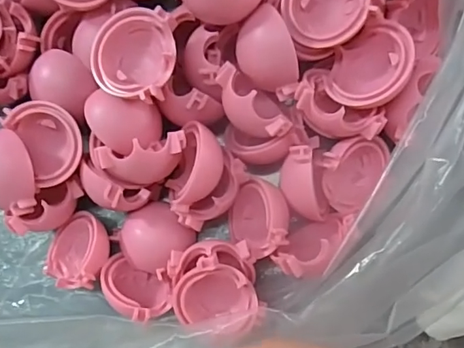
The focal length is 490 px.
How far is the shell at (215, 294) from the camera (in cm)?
17.3
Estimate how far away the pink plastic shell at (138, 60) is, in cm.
16.8
